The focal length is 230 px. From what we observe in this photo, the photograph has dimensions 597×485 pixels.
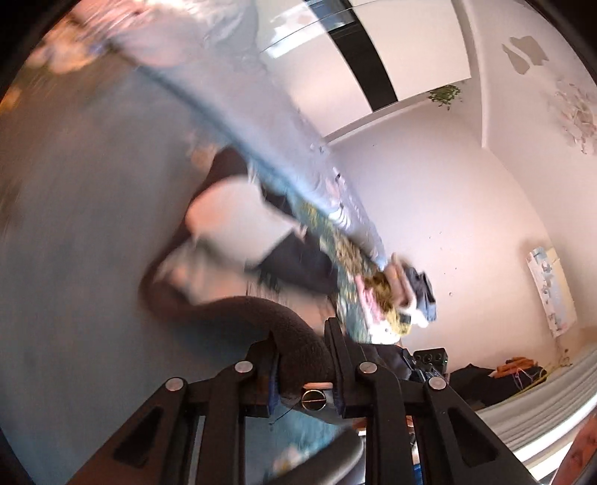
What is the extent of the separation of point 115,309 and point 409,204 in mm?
2751

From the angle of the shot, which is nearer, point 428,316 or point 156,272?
point 156,272

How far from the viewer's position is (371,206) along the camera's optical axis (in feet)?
8.758

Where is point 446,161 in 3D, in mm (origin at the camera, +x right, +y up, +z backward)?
(1813, 1263, -2258)

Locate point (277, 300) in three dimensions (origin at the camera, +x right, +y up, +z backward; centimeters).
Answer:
(-4.0, -6.2, -36.3)

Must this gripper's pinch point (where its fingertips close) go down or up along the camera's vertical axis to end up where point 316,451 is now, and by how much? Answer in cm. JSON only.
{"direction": "down", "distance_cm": 28.9}

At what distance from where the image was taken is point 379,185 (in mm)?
2694

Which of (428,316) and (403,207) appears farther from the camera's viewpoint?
(403,207)

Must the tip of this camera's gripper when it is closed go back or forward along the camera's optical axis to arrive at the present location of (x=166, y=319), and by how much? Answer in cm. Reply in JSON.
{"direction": "forward", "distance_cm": 6.8}

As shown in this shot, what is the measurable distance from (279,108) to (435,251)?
2039 mm

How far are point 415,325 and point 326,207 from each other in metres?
1.760

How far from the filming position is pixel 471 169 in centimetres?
203.8

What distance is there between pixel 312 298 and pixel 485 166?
2937mm

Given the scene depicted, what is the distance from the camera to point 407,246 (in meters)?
2.273

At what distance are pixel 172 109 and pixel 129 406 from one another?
0.453 meters

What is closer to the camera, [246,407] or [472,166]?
[246,407]

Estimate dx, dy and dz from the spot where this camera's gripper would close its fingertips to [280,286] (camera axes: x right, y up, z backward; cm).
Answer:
(-3.6, -0.7, -25.2)

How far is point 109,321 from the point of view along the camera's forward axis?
14.2 cm

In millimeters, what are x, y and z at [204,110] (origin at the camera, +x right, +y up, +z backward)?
(-213, 332, -387)

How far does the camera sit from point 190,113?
0.349 m

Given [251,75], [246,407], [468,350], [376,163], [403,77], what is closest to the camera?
[246,407]

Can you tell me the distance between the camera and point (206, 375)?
209mm

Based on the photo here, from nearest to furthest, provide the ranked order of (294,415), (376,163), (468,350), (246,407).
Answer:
(246,407), (294,415), (468,350), (376,163)

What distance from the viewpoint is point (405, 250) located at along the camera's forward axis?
227.2 cm

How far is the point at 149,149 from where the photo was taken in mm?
242

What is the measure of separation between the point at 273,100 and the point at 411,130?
2847 mm

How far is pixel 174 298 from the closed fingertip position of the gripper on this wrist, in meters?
0.152
